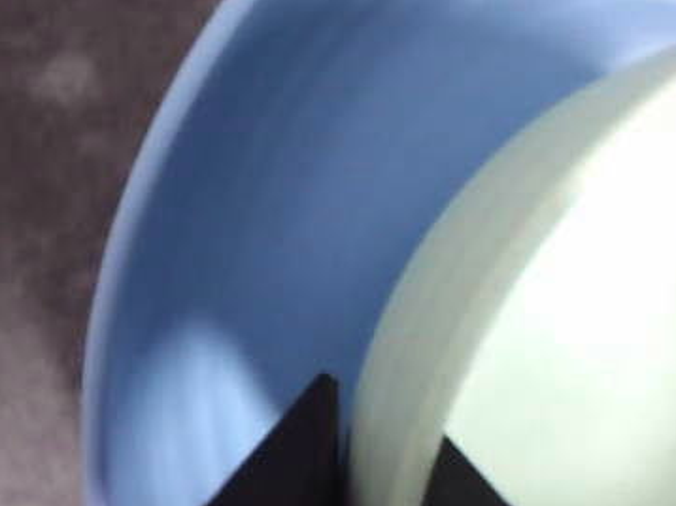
Along the viewing direction, how far away is point [269, 369] in centimeters? Leave out the unit.
=> 14.7
Tell me the distance between point [255, 427] and point [508, 408]. I need it in centimeters. Leave out the unit.
=> 4.4
Estimate the distance from the camera to the blue plate at [363, 118]. I need it in centimeters. Leave out the unit.
=> 14.2
How far is the blue plate at [363, 118] located from point [204, 229] in centimeters? Leave out the unit.
=> 3.3
the depth at point [533, 344] in centimeters? Leave out the unit.
=> 15.1
Which sits in front relative to the camera, point [559, 340] or point [204, 229]?
=> point [204, 229]
Looking at this photo, what's the depth of point [508, 408] in centimeters? Leave out the unit.
=> 15.1
how far is it point [559, 340] to point [573, 106]
I need it in centimeters. Leave out the unit.
=> 6.0
